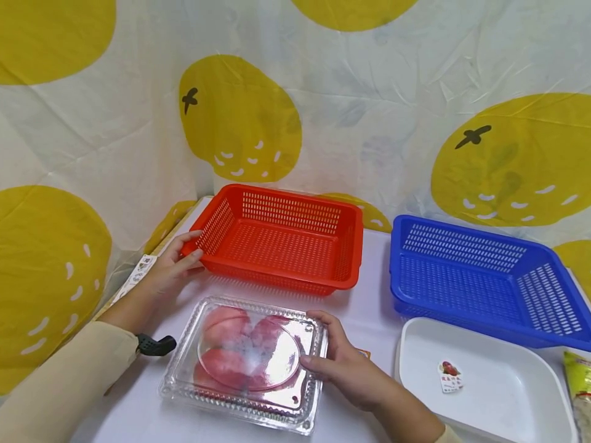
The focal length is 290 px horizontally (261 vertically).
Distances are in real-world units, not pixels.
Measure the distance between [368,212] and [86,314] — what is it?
653 millimetres

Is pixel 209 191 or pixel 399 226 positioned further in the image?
pixel 209 191

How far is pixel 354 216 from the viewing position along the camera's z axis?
0.68 metres

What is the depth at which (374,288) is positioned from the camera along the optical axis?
64.4 centimetres

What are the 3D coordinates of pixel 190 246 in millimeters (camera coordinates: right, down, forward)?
(-211, 55, 580)

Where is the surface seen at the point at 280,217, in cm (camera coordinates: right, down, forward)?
(-4.1, -1.3, 77.1)

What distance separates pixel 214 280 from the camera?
0.64 metres

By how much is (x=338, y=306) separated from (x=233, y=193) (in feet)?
1.28

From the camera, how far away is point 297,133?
2.079 ft

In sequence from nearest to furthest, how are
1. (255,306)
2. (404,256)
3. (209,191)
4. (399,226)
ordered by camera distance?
(255,306), (399,226), (404,256), (209,191)

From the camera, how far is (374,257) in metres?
0.71

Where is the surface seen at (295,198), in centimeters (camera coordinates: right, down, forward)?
(0.1, -6.4, 72.9)

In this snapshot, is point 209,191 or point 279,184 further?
point 209,191

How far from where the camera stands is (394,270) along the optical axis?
0.55 meters

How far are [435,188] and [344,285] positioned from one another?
333mm

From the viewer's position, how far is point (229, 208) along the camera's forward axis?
2.383ft

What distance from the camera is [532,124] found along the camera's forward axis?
519mm

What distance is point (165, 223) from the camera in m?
0.70

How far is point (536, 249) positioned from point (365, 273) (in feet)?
1.23

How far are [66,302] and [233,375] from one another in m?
0.32

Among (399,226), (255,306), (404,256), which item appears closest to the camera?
(255,306)

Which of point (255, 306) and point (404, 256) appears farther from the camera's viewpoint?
point (404, 256)

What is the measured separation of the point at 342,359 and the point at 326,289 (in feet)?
0.64
